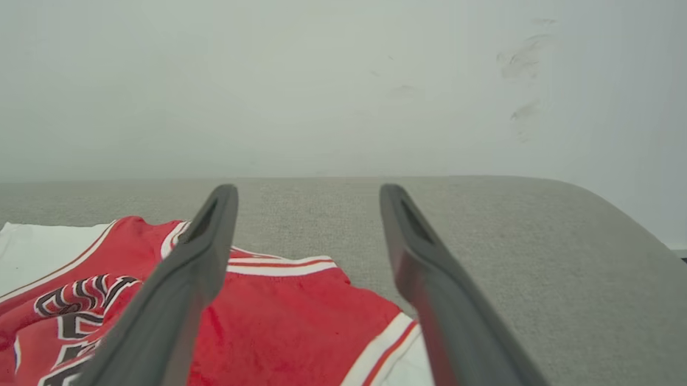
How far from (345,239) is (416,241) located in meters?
0.256

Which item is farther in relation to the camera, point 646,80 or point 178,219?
point 646,80

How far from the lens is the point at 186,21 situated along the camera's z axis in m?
0.534

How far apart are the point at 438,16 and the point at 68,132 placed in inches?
26.91

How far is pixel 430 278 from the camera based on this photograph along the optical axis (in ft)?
0.265

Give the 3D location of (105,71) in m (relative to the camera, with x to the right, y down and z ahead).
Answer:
(-0.408, -0.209, 0.567)

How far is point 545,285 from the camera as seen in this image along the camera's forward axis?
0.995ft

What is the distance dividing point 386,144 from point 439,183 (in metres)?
0.207

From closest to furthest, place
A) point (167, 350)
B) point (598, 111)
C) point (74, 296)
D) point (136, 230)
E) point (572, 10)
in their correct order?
1. point (167, 350)
2. point (74, 296)
3. point (136, 230)
4. point (572, 10)
5. point (598, 111)

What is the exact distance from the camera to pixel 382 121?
62.7 centimetres

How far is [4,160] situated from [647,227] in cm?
129.5

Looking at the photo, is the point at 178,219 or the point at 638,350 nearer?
the point at 638,350

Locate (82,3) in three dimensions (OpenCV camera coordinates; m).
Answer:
(-0.416, -0.304, 0.512)

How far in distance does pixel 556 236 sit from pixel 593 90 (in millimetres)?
384

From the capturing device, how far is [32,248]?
12.45 inches

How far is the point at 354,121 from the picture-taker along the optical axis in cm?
62.6

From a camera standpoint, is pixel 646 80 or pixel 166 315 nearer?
pixel 166 315

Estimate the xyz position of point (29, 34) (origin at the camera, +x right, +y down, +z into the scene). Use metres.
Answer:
(-0.529, -0.268, 0.530)

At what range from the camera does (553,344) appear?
0.257m

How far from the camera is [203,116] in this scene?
2.005 ft

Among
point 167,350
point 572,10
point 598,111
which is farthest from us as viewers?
point 598,111

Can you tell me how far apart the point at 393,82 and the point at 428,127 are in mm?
102

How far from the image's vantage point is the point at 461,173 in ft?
2.237
